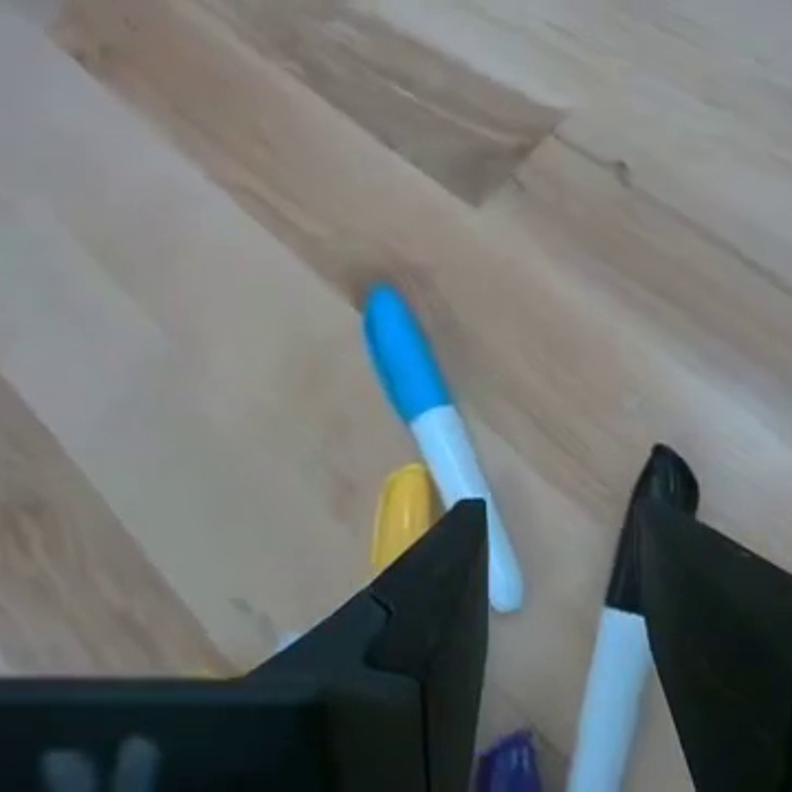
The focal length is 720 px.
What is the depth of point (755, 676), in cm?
6.7
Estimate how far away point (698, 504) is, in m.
0.167
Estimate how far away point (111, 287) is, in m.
0.221
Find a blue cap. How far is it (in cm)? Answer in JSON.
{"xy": [399, 350], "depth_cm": 18.2}
